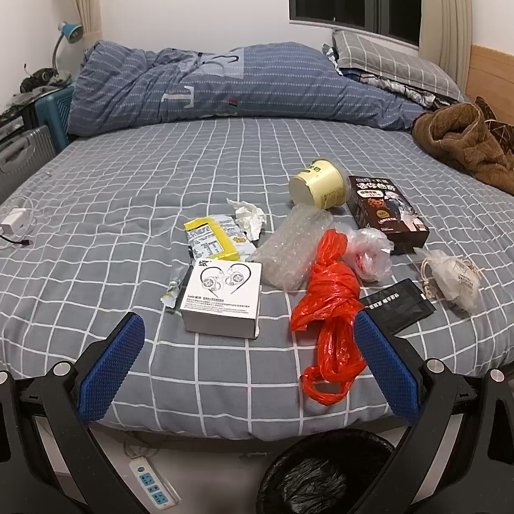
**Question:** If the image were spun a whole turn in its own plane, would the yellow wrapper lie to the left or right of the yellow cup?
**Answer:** Left.

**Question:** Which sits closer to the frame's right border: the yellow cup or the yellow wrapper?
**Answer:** The yellow cup.

